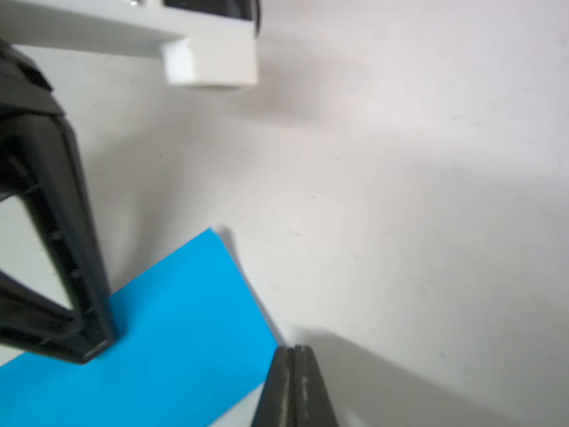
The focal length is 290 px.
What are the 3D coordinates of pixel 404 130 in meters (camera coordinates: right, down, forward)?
(0.061, -0.040, 0.144)

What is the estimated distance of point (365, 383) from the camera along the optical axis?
0.096 meters

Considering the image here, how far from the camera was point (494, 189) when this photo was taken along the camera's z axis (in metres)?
0.121

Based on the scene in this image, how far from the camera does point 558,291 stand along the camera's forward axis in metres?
0.099

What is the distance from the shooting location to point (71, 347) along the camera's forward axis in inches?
4.11

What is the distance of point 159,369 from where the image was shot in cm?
10.6

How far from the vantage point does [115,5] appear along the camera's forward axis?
2.96 inches

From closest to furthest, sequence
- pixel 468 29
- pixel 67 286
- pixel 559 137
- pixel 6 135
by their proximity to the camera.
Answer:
1. pixel 6 135
2. pixel 67 286
3. pixel 559 137
4. pixel 468 29

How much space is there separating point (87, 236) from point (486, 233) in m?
0.145

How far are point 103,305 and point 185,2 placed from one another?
0.324 feet

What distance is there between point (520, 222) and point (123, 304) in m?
0.162

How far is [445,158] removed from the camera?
0.434ft

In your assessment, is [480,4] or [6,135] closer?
[6,135]

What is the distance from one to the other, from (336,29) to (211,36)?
0.148 m

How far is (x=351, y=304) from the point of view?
10.8 centimetres

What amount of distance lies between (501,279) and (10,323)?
0.532 ft

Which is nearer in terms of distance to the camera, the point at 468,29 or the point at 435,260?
the point at 435,260

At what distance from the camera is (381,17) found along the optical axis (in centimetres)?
20.4

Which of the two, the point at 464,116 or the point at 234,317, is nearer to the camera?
the point at 234,317

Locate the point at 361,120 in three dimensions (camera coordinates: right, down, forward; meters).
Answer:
(0.042, -0.047, 0.153)

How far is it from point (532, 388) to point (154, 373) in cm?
12.3

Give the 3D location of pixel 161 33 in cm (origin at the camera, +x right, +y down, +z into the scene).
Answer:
(-3.7, -5.1, 8.4)

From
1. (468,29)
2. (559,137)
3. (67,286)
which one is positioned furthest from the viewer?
(468,29)
